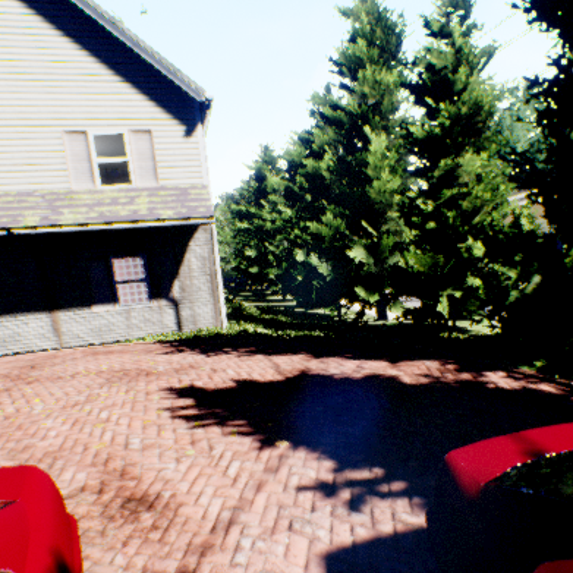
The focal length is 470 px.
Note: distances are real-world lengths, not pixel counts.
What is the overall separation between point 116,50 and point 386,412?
43.0 ft

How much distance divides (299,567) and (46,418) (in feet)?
16.5

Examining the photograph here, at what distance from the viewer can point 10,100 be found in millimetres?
13928

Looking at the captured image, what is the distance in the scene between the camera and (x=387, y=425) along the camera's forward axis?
18.8ft

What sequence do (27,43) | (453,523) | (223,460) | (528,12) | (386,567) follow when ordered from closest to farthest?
(453,523), (386,567), (223,460), (528,12), (27,43)

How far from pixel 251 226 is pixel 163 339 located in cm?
2786

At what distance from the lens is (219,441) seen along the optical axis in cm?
550

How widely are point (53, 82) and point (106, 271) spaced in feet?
17.1

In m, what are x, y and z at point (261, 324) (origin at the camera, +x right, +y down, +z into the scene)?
(-0.79, 1.34, 15.64)

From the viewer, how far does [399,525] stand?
153 inches

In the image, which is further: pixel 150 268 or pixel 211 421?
pixel 150 268

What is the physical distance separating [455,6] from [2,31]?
1189cm

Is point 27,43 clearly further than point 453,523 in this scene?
Yes

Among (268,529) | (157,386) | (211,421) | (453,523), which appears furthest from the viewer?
(157,386)

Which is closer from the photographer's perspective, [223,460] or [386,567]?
[386,567]

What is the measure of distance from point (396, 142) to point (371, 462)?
1577 centimetres

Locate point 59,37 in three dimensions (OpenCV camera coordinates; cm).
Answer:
(-607, -660, 1411)

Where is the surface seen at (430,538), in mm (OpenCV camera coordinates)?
(1006, 1769, 3032)

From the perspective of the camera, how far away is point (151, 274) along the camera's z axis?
48.7 ft

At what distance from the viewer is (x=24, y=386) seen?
9575 millimetres

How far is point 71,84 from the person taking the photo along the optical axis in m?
14.2

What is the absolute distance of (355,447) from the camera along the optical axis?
5.25 metres

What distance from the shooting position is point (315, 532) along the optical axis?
3.88m
